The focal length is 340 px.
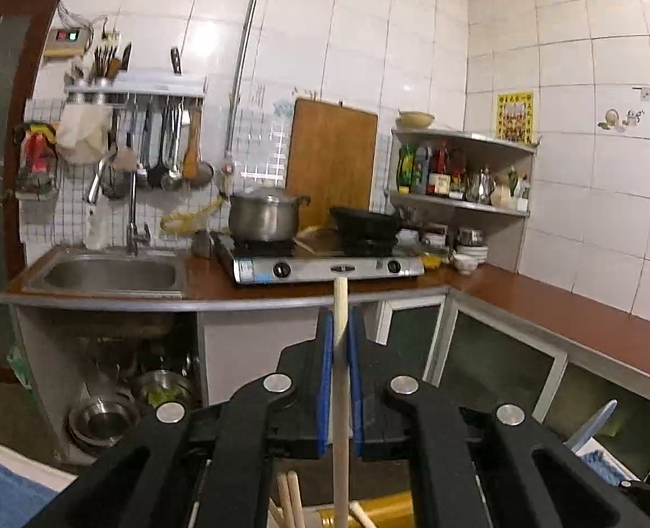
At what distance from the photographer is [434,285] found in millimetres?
1246

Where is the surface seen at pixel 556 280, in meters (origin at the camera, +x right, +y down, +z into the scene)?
(1.086, 0.102, 1.345)

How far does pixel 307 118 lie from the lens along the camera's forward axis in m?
1.419

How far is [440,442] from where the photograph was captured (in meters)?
0.060

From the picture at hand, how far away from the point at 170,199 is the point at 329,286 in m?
0.729

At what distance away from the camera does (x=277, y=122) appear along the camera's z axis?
1385 millimetres

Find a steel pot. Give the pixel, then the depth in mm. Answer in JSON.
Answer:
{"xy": [265, 216], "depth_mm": 1080}

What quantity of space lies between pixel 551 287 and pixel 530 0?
1.586m

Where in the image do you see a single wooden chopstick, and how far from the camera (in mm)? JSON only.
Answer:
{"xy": [339, 324], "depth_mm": 116}

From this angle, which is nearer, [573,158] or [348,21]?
[573,158]

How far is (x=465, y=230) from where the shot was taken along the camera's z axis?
1675 mm

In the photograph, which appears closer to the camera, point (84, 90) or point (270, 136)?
point (84, 90)

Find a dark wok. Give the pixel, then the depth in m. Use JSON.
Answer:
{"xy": [367, 222], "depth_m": 1.251}

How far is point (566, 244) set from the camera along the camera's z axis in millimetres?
1295

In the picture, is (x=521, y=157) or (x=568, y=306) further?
(x=521, y=157)

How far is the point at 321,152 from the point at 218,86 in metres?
0.553

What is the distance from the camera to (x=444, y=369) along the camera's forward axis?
50.83 inches

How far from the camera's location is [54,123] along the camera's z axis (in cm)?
88.8

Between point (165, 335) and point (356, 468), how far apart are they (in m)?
0.863

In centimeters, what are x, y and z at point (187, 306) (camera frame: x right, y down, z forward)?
(-36.5, 11.7, 85.1)
